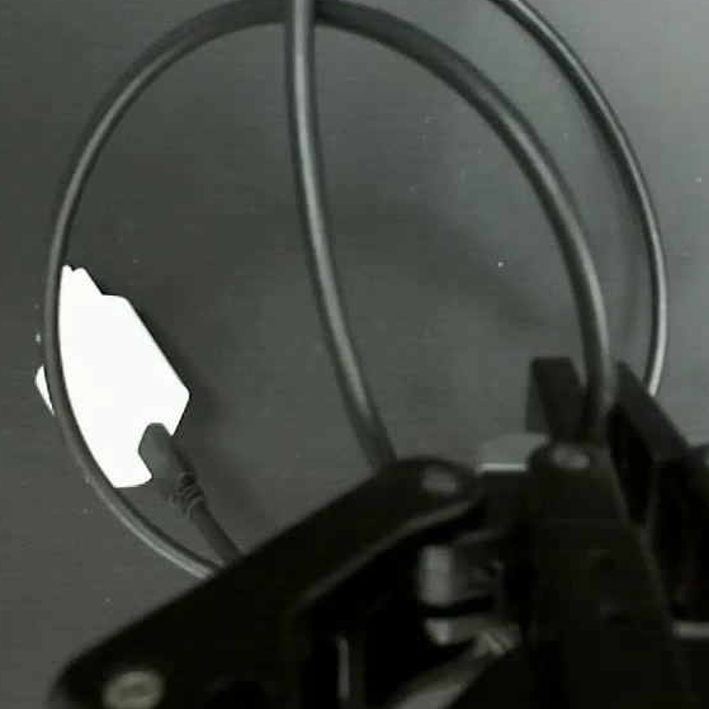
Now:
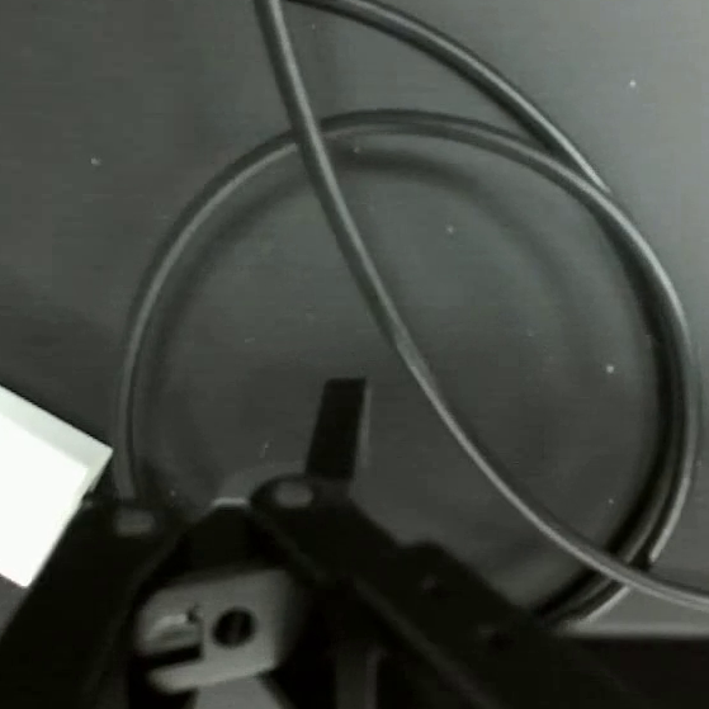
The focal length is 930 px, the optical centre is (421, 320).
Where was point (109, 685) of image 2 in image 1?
on the gripper
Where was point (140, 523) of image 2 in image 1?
on the gripper
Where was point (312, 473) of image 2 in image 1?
on the gripper
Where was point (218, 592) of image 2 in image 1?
on the gripper
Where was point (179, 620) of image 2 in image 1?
on the gripper
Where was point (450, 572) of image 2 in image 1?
on the gripper
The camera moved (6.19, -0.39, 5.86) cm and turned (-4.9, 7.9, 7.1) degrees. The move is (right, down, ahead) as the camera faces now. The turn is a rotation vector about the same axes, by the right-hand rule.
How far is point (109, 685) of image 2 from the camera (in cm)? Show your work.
Same point in image 1: it moves with the camera, so can't triangulate
Depth ≈ 8.6 cm
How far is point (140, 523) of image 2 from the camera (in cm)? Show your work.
Same point in image 1: it moves with the camera, so can't triangulate
Depth ≈ 10.9 cm
